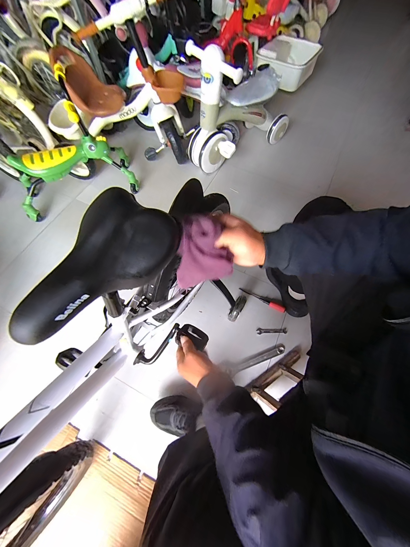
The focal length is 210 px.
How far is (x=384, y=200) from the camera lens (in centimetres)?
152.6

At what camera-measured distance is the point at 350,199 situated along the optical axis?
1.61m

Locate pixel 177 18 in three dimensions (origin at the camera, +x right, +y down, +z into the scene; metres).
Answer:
(-0.157, -1.465, 1.186)

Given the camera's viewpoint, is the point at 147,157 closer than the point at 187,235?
No

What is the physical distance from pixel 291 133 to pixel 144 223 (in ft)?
5.36

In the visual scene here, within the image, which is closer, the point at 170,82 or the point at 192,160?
the point at 170,82

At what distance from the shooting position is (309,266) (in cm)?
36.0

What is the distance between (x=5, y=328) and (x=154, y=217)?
0.96 meters

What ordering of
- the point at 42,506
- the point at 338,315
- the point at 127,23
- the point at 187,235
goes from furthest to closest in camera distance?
the point at 127,23
the point at 42,506
the point at 338,315
the point at 187,235

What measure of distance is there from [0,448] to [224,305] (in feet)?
2.29

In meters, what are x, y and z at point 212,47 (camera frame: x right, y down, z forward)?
(0.027, -0.778, 0.711)

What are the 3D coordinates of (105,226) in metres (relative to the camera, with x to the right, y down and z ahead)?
(-0.124, -0.059, 0.256)

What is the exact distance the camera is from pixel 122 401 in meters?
0.73

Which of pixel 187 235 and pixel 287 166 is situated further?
pixel 287 166

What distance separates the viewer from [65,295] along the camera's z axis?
0.23 meters

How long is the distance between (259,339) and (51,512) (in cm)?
76.1

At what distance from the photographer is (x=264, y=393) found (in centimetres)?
69.4

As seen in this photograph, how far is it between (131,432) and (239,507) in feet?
1.84

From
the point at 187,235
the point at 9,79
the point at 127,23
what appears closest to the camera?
the point at 187,235

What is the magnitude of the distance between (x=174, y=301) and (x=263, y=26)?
174.9cm

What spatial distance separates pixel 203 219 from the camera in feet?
1.01

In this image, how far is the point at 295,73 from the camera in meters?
1.25

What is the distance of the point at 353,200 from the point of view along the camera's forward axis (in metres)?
1.62
